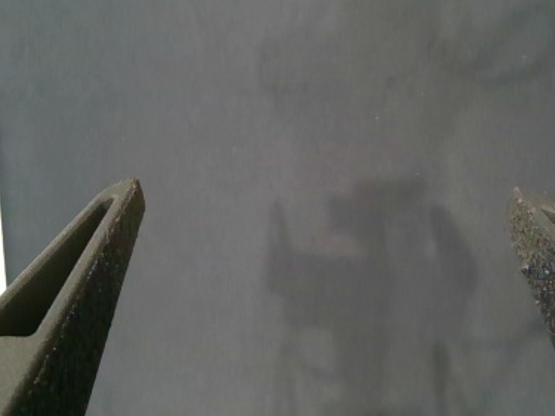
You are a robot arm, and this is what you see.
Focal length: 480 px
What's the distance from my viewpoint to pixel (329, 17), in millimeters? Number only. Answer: 307
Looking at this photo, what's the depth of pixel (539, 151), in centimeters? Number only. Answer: 28.5
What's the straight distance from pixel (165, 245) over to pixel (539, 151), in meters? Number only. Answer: 0.250
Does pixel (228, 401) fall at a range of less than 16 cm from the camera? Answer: No.
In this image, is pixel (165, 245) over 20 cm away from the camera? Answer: Yes.
